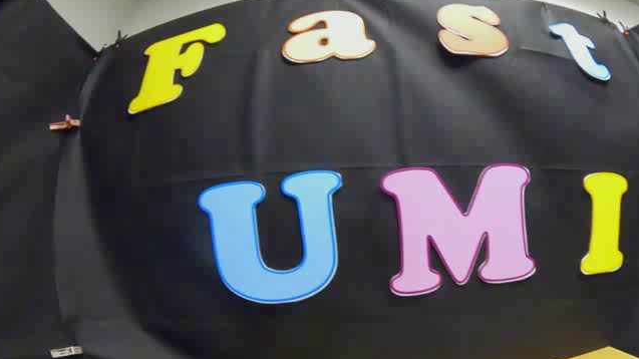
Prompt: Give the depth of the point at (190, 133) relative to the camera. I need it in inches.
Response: 31.3

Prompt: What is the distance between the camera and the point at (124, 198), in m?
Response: 0.766

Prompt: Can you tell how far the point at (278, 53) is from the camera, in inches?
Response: 33.4

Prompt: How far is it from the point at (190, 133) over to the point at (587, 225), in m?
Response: 1.069

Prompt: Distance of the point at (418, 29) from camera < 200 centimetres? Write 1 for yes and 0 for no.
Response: 1

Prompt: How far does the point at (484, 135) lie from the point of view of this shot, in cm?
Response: 70.8

